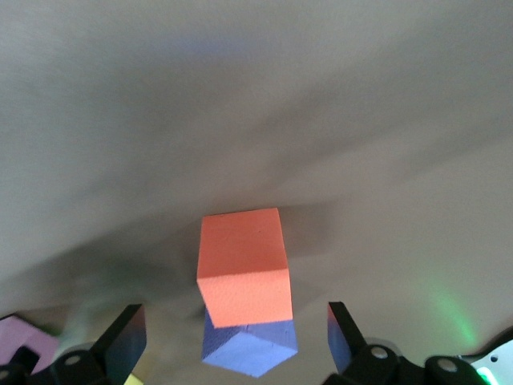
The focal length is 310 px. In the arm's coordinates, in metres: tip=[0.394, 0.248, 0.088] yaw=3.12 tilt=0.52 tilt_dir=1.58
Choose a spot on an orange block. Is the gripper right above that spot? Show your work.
Orange block: pixel (243, 268)
Spot straight below the gripper: (240, 200)
Offset right in the image ≈ 0.002 m
Offset up in the image ≈ -0.011 m
Image right, in the arm's axes = (cos(yaw), sin(yaw)) = (cos(3.12), sin(3.12)) = (-1.000, 0.022)
Image up, in the arm's axes = (-sin(yaw), cos(yaw)) = (-0.022, -1.000)
Move = offset right × image right + offset up × image up = 0.002 × (-1.000, 0.022) + (-0.011) × (-0.022, -1.000) = (-0.002, 0.011) m
Goal = tip + move = (0.394, 0.248) + (-0.002, 0.011) = (0.392, 0.259) m
Distance to move = √((-0.002)² + 0.011²) = 0.011 m
Lined up (within 0.02 m)? 0.011 < 0.02, so yes
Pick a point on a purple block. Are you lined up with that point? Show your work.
Purple block: pixel (248, 349)
Spot straight below the gripper: (240, 200)
Offset right in the image ≈ 0.003 m
Offset up in the image ≈ -0.111 m
Image right, in the arm's axes = (cos(yaw), sin(yaw)) = (cos(3.12), sin(3.12)) = (-1.000, 0.022)
Image up, in the arm's axes = (-sin(yaw), cos(yaw)) = (-0.022, -1.000)
Move = offset right × image right + offset up × image up = 0.003 × (-1.000, 0.022) + (-0.111) × (-0.022, -1.000) = (-0.001, 0.111) m
Goal = tip + move = (0.394, 0.248) + (-0.001, 0.111) = (0.393, 0.359) m
Distance to move = √((-0.001)² + 0.111²) = 0.111 m
Lined up (within 0.02 m)? 0.111 ≥ 0.02, so no
